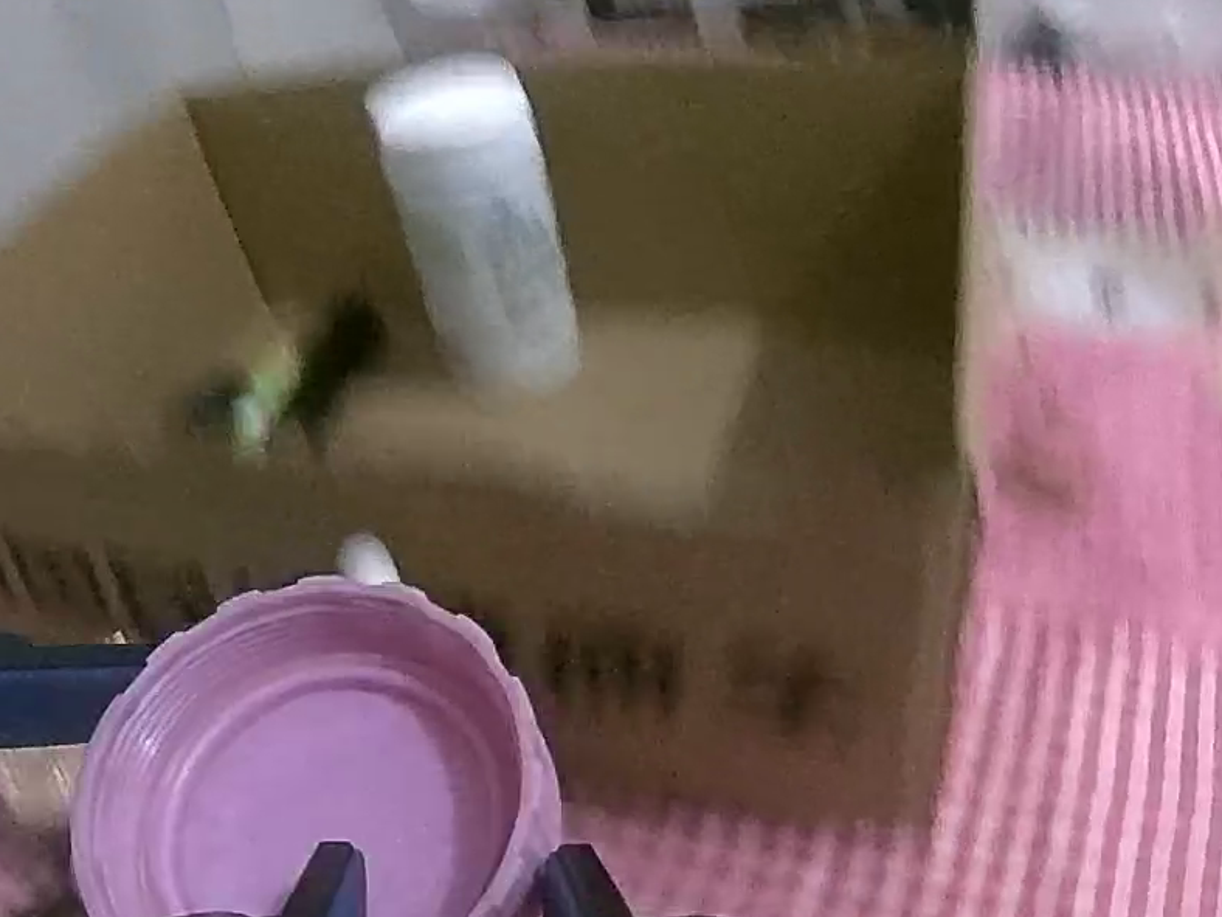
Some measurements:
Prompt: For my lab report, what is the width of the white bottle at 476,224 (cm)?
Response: Approximately 5.2 cm.

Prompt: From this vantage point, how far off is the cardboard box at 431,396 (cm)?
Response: Approximately 44.4 cm.

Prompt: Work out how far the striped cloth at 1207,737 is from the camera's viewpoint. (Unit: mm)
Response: Approximately 288 mm.

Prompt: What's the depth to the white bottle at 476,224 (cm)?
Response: Approximately 37.1 cm.

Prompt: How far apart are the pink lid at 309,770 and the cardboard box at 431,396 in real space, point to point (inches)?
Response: Approximately 12.0 in.

